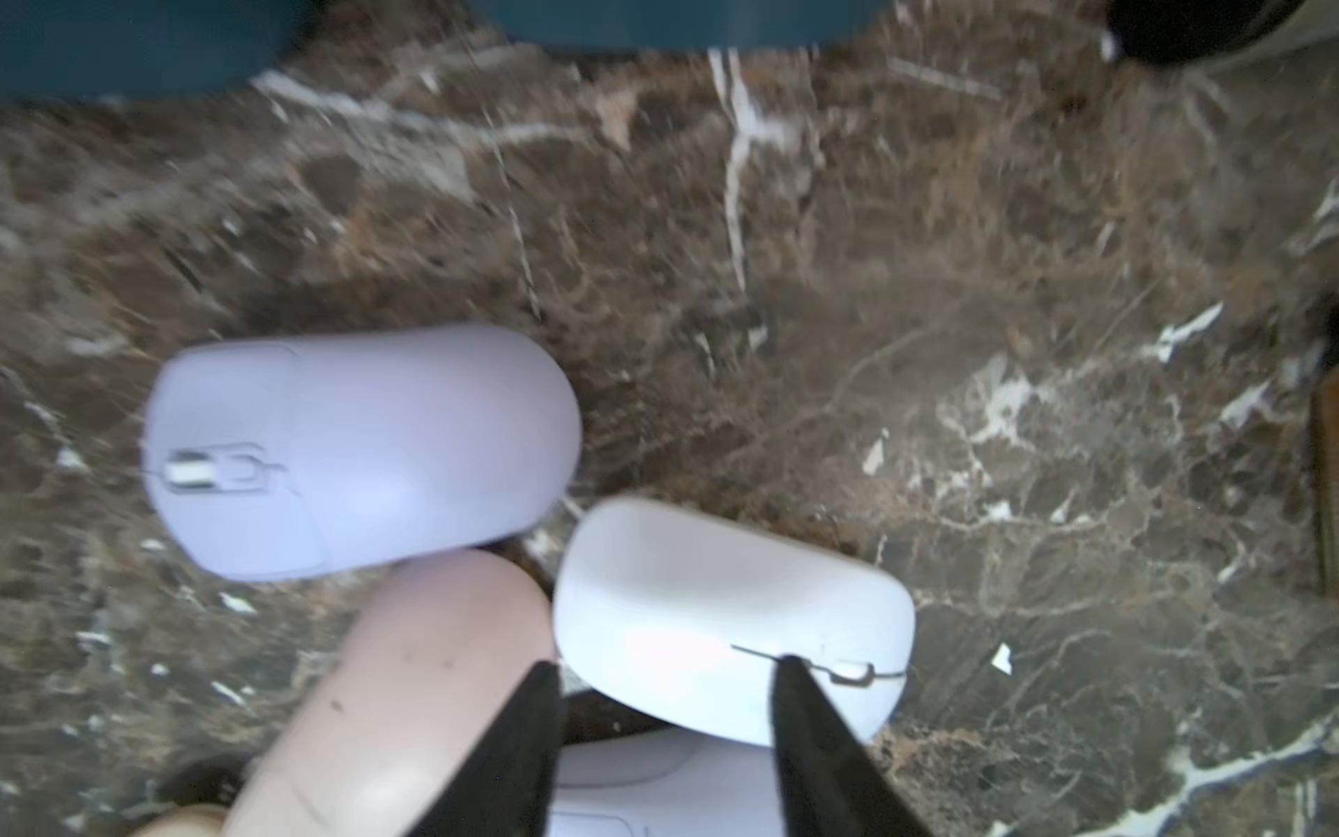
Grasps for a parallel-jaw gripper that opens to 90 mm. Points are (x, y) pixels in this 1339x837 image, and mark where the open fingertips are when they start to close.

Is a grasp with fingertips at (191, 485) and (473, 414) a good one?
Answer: No

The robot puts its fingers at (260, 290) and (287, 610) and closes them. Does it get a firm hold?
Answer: Yes

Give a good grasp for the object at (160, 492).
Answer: [[312, 310], [363, 578]]

